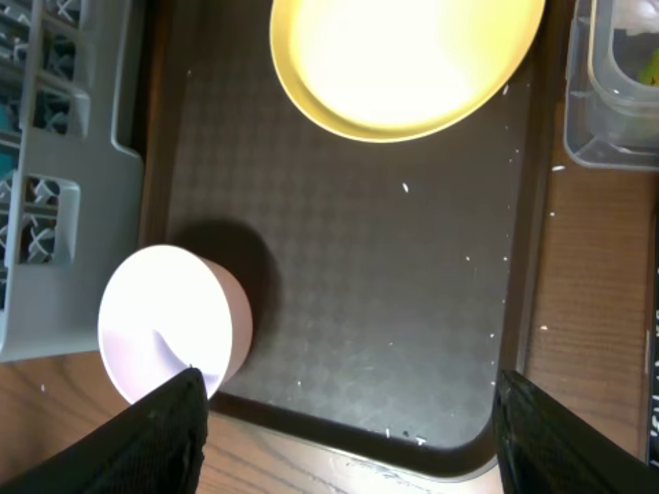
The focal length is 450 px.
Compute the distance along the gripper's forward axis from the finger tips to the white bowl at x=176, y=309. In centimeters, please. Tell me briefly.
Approximately 23.2 cm.
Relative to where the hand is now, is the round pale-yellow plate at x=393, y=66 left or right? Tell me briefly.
Right!
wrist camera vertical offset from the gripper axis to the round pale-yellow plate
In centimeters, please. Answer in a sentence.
Shift 5.6 cm up to line up.
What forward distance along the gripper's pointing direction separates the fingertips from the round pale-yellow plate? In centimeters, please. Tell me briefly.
Close to 26.0 cm.
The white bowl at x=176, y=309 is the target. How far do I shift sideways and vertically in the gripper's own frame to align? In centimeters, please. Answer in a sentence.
The gripper should go 13.7 cm to the left and 12.5 cm down.
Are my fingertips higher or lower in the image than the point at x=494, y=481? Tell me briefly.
The fingertips are higher in the image.
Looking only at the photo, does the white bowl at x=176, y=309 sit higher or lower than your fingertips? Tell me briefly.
The white bowl at x=176, y=309 is higher in the photo.
